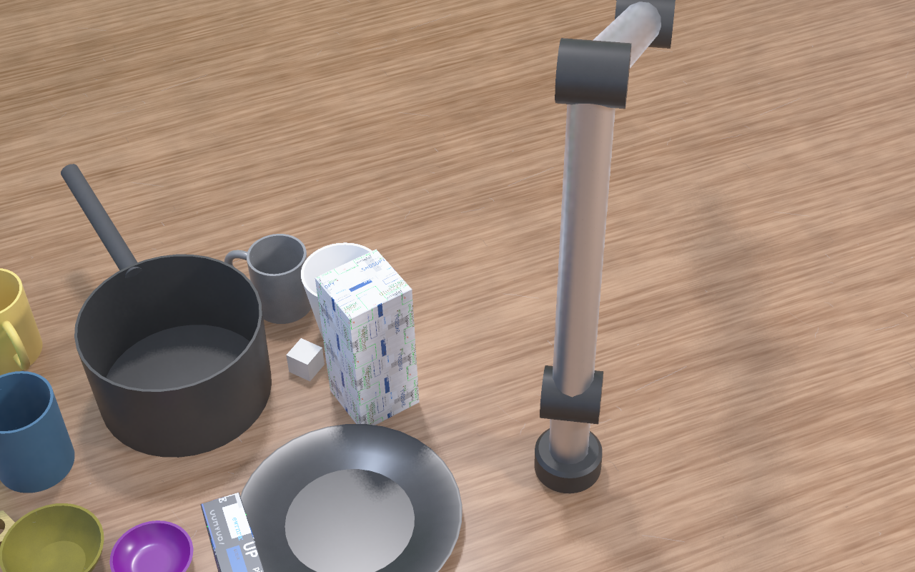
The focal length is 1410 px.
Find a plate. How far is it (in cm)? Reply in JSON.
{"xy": [353, 503], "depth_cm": 147.2}
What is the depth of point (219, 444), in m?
1.528
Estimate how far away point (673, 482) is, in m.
1.487
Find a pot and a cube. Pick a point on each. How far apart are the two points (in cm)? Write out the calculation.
Pot: pixel (171, 345), depth ≈ 163.1 cm
Cube: pixel (305, 360), depth ≈ 157.8 cm
Difference in the image plane ≈ 16.2 cm
Depth difference = 163.1 - 157.8 = 5.3 cm
Straight-line distance = sqrt(difference in the image plane^2 + depth difference^2) = sqrt(16.2^2 + 5.3^2) = 17.0 cm
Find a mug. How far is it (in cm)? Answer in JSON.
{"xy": [16, 326], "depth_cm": 157.3}
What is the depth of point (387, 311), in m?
1.438
